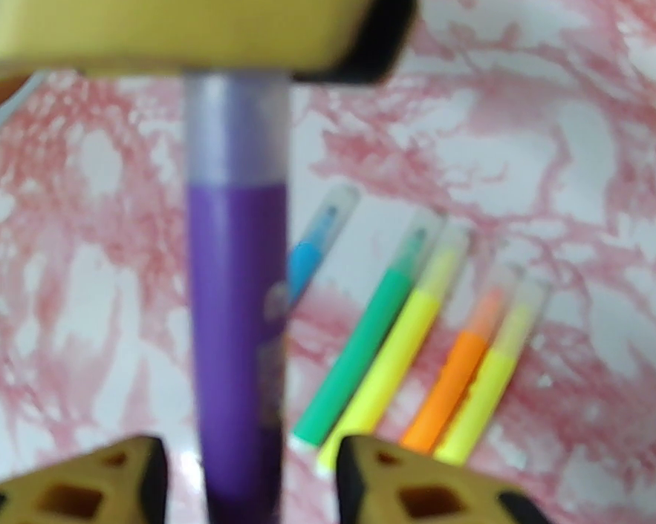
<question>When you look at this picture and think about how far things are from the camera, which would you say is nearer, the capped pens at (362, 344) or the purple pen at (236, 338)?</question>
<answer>purple pen</answer>
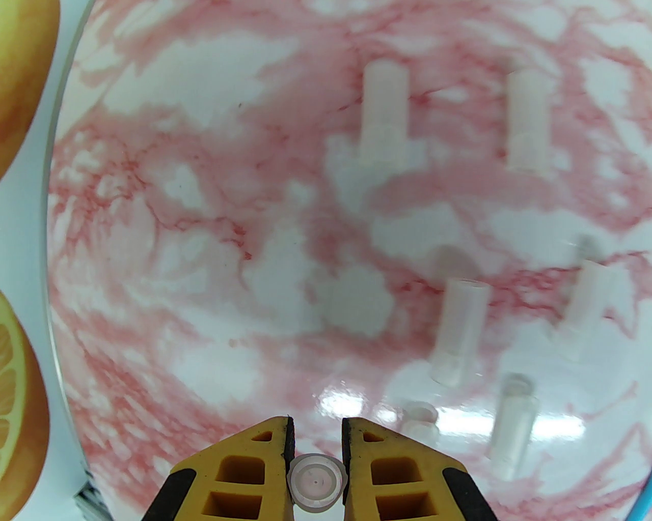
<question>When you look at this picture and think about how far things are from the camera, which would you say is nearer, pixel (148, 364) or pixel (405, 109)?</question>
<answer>pixel (405, 109)</answer>
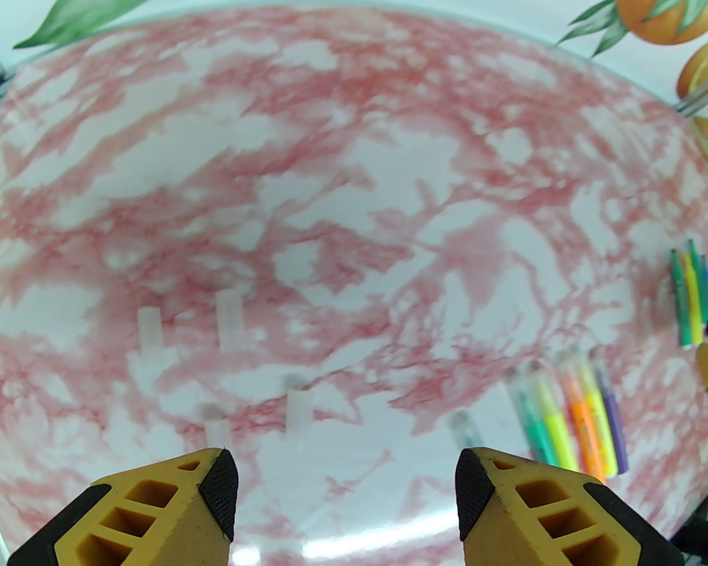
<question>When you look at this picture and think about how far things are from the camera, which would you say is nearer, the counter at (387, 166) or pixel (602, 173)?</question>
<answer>counter at (387, 166)</answer>
